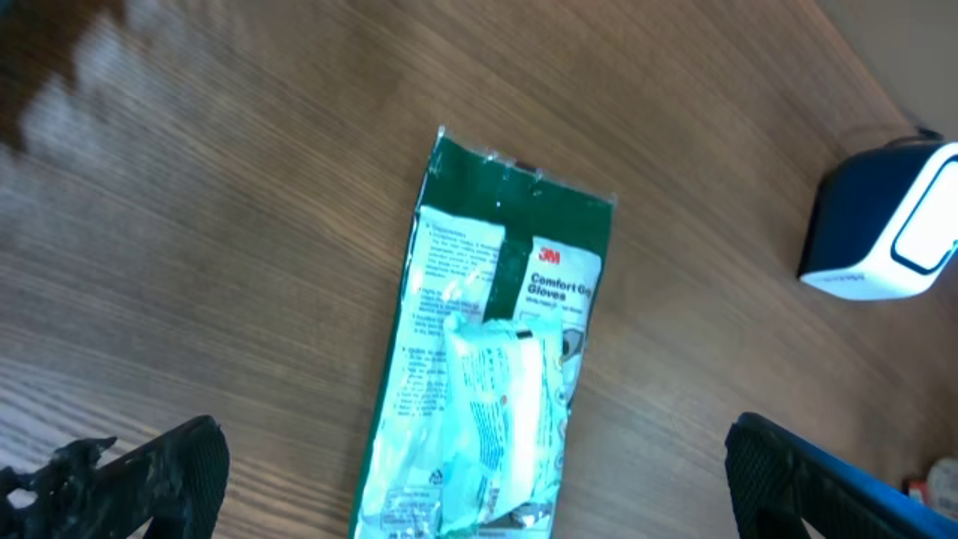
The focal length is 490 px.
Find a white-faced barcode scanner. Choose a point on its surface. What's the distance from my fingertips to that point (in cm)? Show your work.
Where the fingertips would meet: at (473, 443), depth ~ 9.5 cm
White-faced barcode scanner: at (883, 229), depth ~ 35.5 cm
Forward = object depth - fingertip depth = 35.5 - 9.5 = 26.0 cm
Right of the fingertips ~ 30.0 cm
Down from the fingertips ~ -6.4 cm
Straight-line distance = sqrt(forward**2 + right**2 + down**2) = sqrt(26.0**2 + 30.0**2 + (-6.4)**2) = 40.2 cm
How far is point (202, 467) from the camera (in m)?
0.085
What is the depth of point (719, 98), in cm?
37.2
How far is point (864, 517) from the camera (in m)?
0.062
